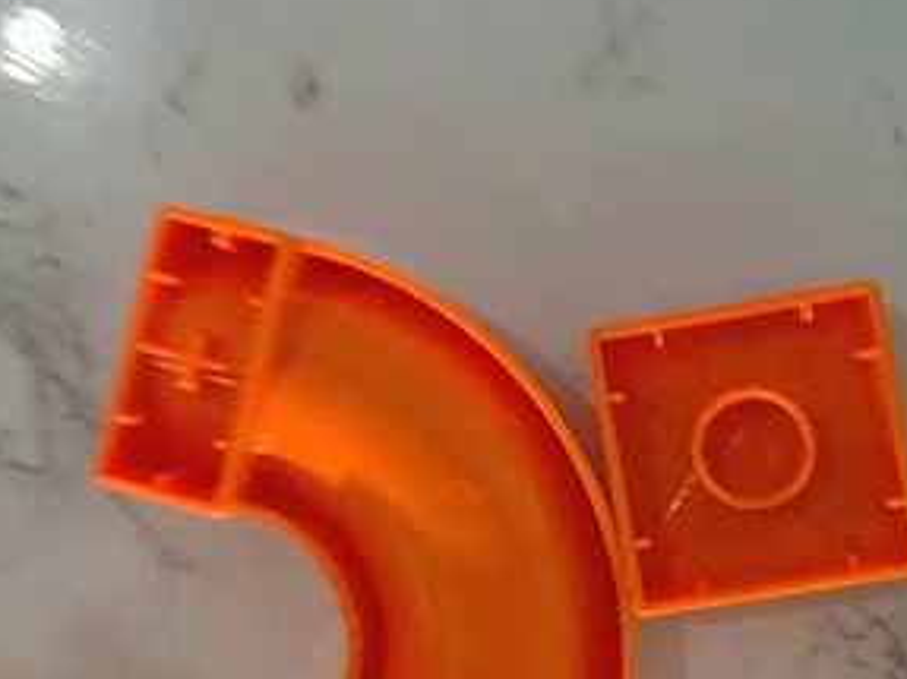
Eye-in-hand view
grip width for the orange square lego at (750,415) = 3 centimetres
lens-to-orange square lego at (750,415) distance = 14 centimetres
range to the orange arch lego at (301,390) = 14 centimetres
